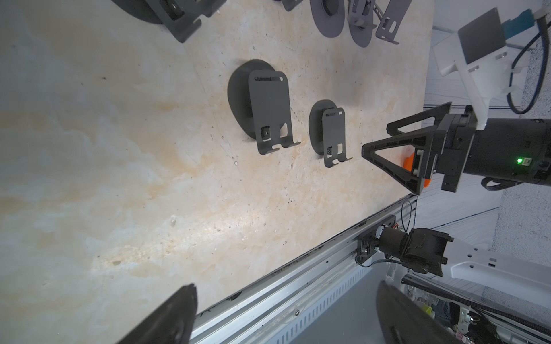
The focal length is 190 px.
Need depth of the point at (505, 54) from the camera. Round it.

0.16 m

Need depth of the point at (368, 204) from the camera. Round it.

0.47 m

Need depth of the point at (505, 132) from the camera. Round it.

0.18 m

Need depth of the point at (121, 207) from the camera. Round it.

0.16 m

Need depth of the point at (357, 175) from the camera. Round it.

0.41 m

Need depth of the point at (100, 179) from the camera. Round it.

0.15 m

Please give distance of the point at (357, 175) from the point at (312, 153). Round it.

0.15 m

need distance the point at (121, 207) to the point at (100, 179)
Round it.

0.03 m

